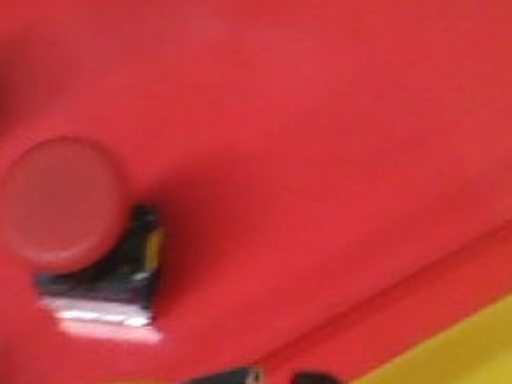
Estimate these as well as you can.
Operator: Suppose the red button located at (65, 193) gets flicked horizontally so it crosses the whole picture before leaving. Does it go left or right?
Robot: right
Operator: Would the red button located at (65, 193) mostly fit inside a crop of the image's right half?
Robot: no
